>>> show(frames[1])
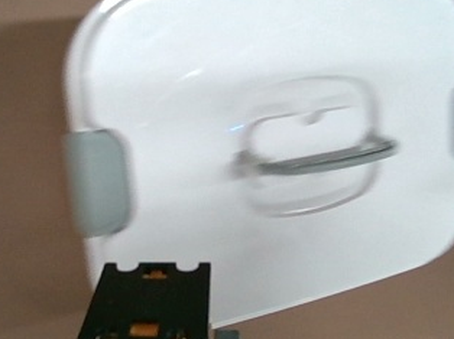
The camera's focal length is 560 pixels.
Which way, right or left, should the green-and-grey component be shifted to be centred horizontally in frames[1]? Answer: right
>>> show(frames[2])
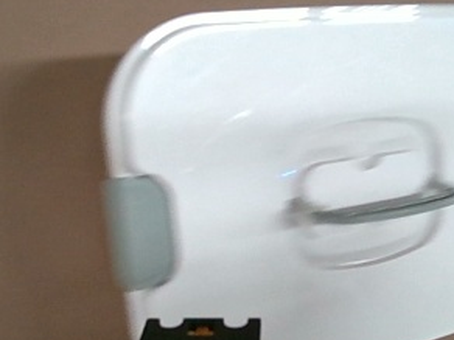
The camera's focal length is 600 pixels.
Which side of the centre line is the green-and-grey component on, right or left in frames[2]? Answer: left
